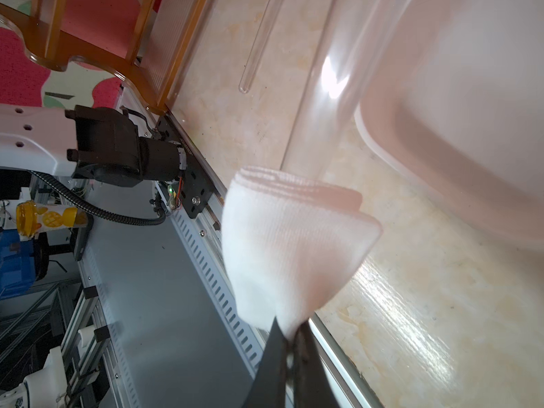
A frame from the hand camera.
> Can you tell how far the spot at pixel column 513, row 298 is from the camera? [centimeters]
16.0 cm
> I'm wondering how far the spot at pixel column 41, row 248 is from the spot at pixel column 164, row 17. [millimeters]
1824 mm
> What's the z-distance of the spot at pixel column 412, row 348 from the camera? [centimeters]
20.1 cm
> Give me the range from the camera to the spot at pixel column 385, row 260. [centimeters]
21.3 cm
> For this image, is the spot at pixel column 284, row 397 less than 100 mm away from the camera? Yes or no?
yes
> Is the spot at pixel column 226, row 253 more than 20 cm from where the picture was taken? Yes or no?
no
